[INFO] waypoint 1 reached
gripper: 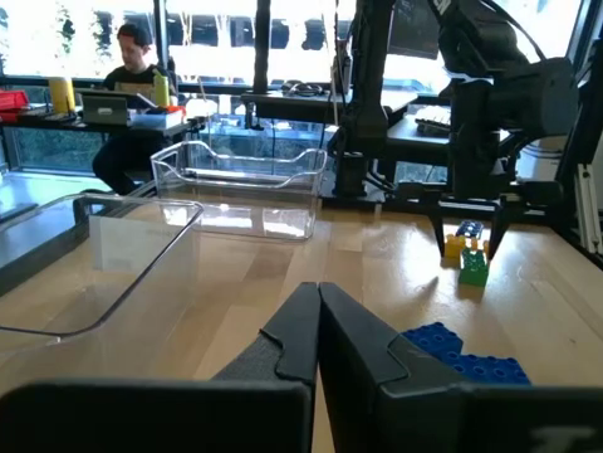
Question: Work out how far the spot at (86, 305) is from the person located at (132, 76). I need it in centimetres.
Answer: 256.8

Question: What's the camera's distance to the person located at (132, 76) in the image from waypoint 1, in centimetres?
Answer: 258.5

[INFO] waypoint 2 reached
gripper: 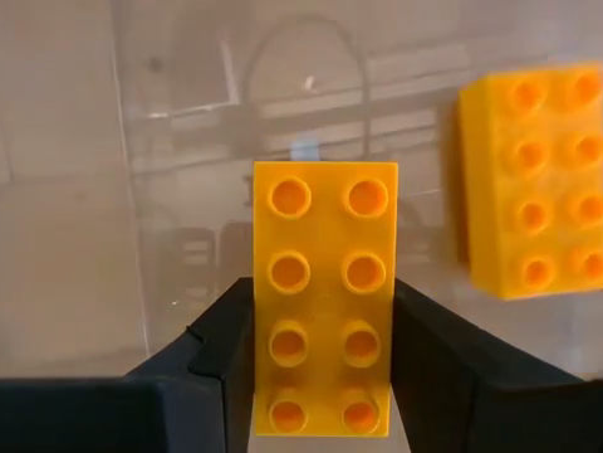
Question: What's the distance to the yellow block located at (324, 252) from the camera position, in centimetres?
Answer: 9.3

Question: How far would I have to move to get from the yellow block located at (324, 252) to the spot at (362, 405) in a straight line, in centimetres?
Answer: 3.7

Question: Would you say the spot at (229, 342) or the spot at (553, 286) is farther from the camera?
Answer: spot at (553, 286)

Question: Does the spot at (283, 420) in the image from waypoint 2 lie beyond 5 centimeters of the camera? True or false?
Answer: true

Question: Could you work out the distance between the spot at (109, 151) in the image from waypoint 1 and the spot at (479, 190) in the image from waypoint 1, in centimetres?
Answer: 257.9

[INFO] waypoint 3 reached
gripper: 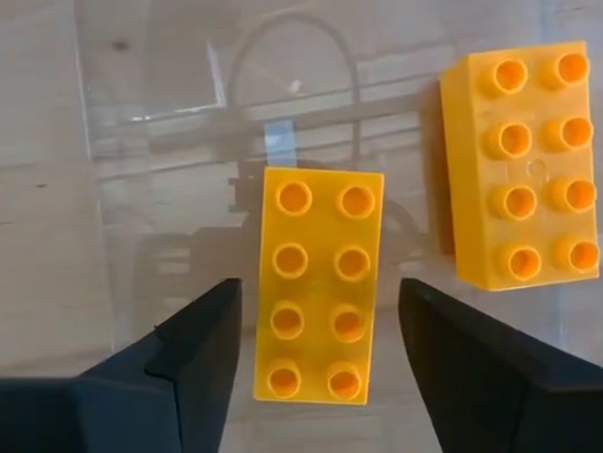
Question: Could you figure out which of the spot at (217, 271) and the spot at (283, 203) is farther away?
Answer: spot at (217, 271)

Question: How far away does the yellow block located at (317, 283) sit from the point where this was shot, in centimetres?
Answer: 10.9

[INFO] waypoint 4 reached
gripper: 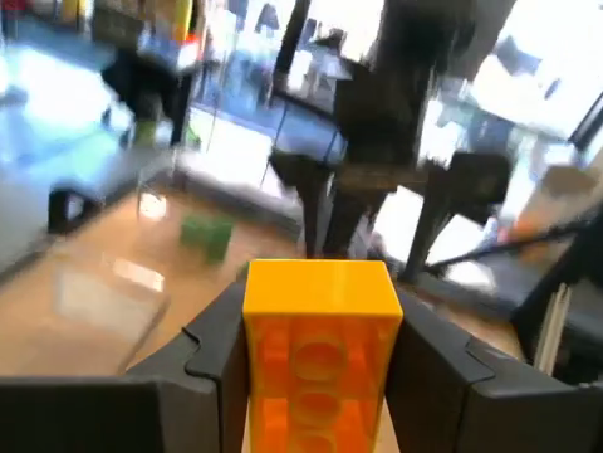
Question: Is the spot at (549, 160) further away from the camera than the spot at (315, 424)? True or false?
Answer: true

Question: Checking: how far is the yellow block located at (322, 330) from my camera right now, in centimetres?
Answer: 8.0

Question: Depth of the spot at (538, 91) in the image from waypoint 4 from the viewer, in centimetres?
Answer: 316.9

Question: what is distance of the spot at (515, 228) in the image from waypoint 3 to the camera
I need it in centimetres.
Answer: 11.7

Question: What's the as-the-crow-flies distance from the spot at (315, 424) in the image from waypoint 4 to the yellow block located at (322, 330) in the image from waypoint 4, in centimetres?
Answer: 2.5

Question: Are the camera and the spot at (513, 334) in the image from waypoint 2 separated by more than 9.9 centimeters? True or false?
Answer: true

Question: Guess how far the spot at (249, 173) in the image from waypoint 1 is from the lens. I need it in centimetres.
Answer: 86.4

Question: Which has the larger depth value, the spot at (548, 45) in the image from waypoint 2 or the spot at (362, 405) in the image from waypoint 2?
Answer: spot at (548, 45) in the image from waypoint 2

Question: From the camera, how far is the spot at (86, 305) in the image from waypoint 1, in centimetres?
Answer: 41.5

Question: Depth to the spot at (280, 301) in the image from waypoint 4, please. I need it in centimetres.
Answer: 8.0

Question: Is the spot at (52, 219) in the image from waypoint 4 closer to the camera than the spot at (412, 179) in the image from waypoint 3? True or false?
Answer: false

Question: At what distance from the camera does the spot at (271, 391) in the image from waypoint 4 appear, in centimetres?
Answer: 8.5

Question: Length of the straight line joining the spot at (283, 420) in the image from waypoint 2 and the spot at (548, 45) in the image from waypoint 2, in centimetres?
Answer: 15.5

